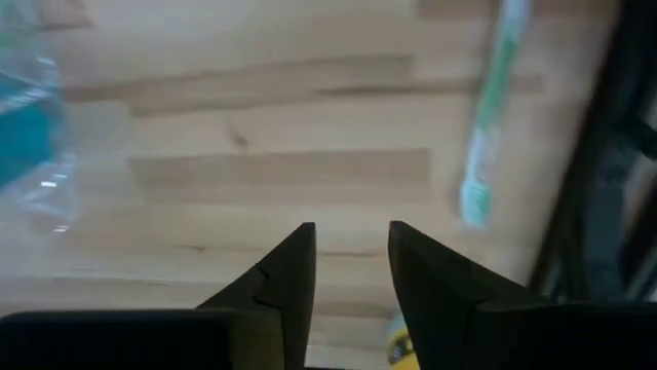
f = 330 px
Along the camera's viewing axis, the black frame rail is 7.6 in out.
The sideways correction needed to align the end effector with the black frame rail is 5.8 in right.
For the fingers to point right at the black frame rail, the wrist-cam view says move down.
